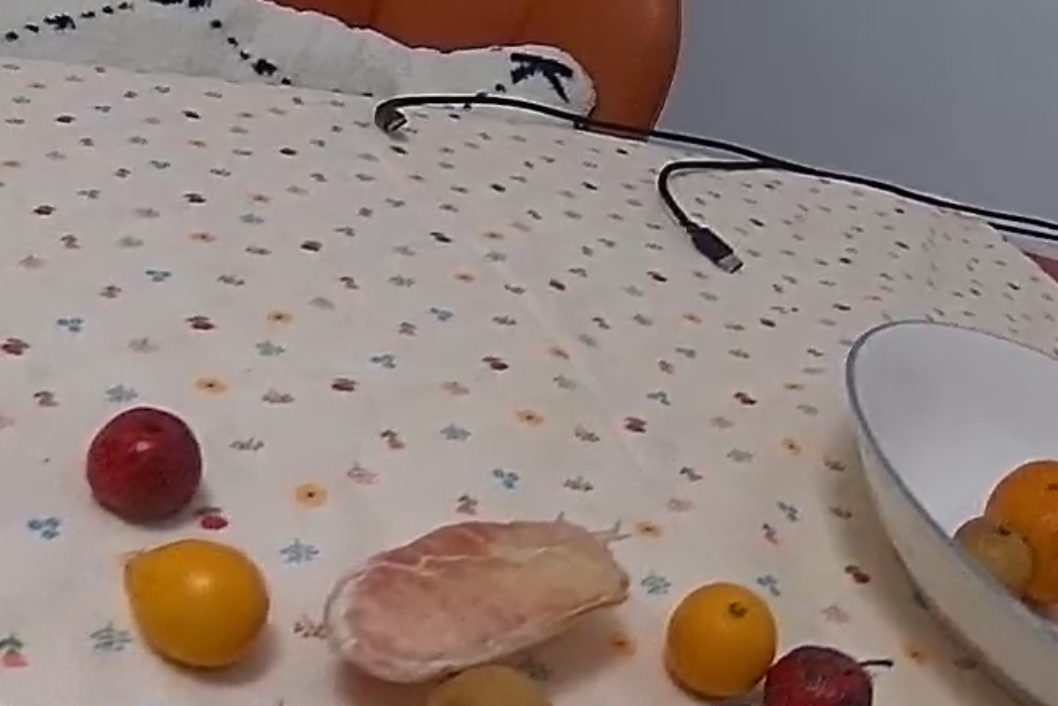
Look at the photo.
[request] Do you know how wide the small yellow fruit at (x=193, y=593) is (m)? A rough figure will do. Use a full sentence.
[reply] To fit around the small yellow fruit at (x=193, y=593), the fingers should spread 0.03 metres.
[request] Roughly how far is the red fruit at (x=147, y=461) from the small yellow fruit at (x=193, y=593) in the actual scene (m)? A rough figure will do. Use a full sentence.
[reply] distance from the red fruit at (x=147, y=461) to the small yellow fruit at (x=193, y=593) is roughly 0.04 metres
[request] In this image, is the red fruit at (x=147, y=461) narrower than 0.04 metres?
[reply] yep
